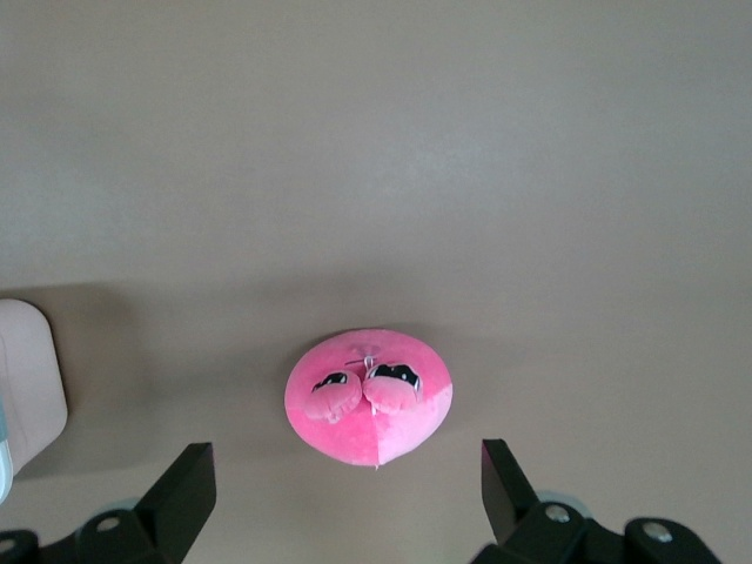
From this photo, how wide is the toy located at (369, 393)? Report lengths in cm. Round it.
18
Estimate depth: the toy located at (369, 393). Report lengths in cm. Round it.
42
